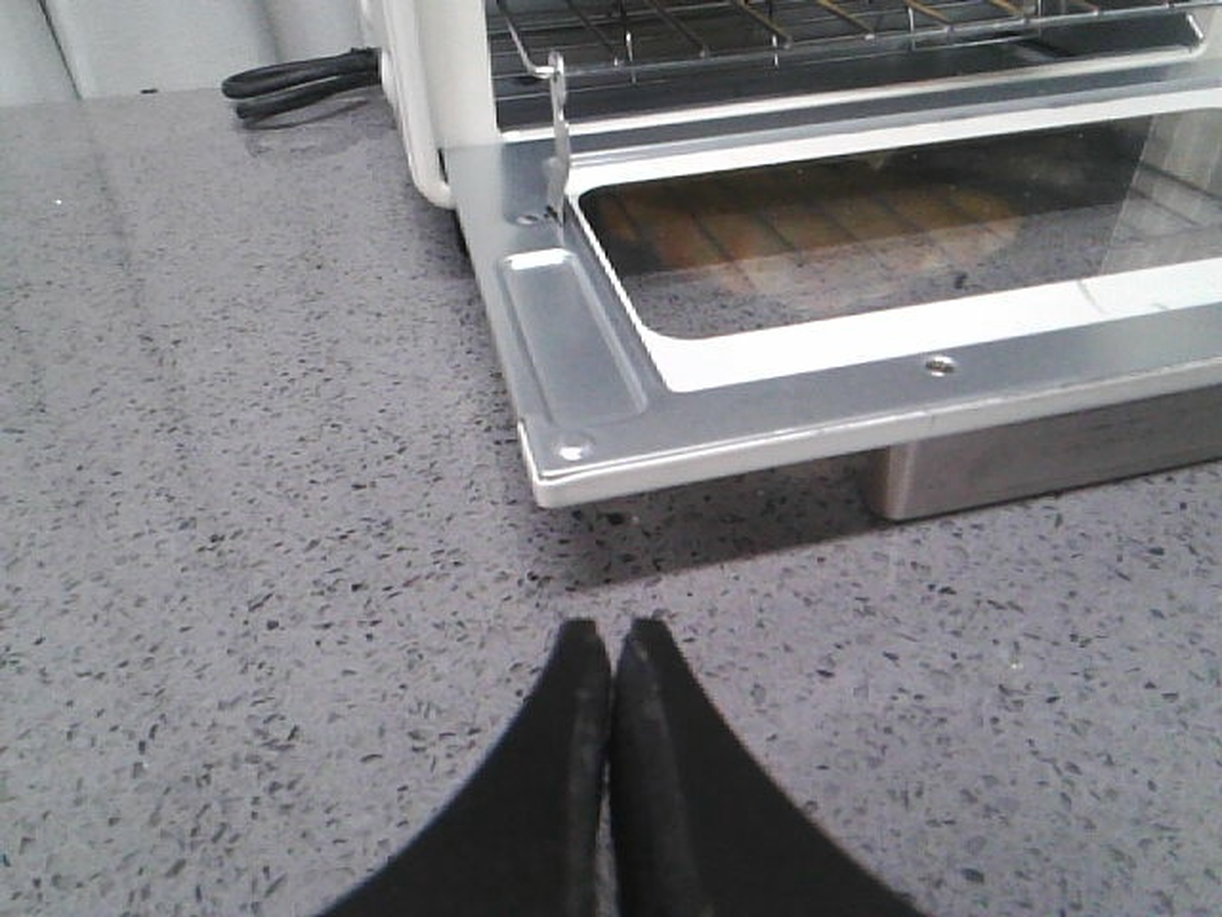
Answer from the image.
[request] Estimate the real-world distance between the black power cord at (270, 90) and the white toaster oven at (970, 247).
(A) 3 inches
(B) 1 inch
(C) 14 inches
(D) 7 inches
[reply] (C)
